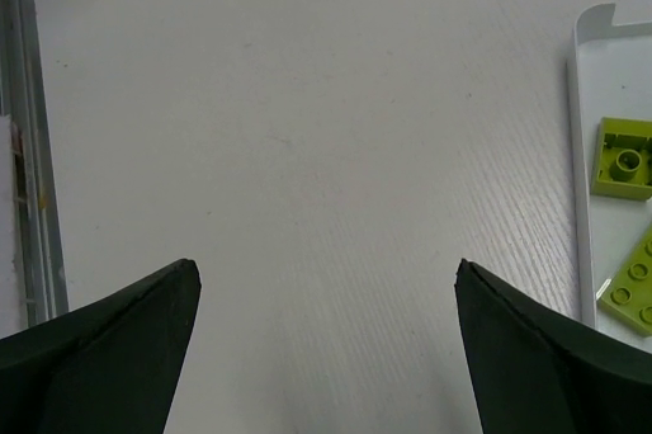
- Reading the photo row by row from the top, which of the lime-green brick at (631, 144) or the green brick at (642, 296) would you reach first?
= the lime-green brick
- For someone being photographed and looking back at this camera, is the green brick at (642, 296) on their left or right?
= left
- Picture a shutter sliding down over the image from the top. Which gets covered first: the lime-green brick at (631, 144) or the green brick at (642, 296)?
= the lime-green brick
